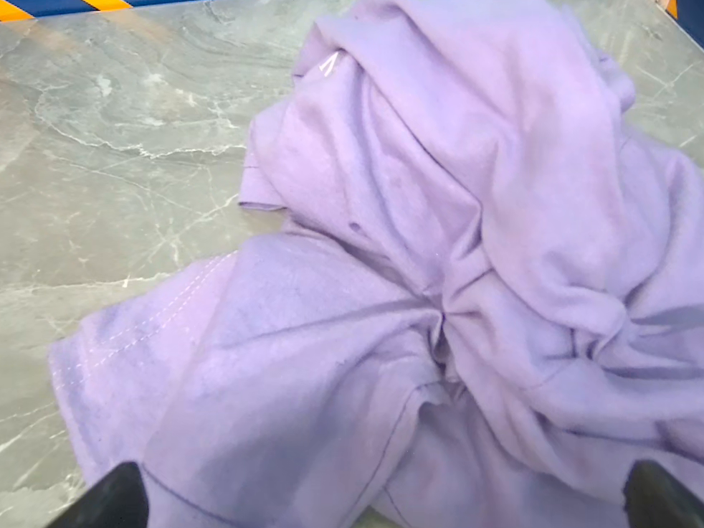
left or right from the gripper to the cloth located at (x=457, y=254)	right
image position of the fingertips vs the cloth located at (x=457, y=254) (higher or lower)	lower
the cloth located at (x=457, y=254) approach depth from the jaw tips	0.07 m
